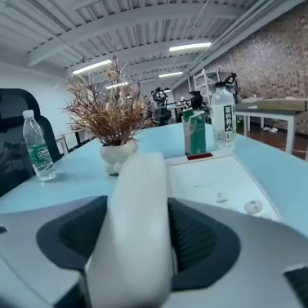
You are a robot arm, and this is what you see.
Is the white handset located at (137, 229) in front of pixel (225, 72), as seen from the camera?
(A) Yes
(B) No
A
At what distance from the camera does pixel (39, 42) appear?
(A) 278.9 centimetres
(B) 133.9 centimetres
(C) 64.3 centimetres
B
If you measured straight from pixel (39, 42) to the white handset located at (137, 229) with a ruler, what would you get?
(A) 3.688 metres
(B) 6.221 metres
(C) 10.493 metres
A
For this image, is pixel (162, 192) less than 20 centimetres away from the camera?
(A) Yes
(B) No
A
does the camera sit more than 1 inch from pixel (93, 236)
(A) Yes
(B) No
A
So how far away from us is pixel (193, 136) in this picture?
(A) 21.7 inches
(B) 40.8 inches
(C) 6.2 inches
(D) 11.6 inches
D
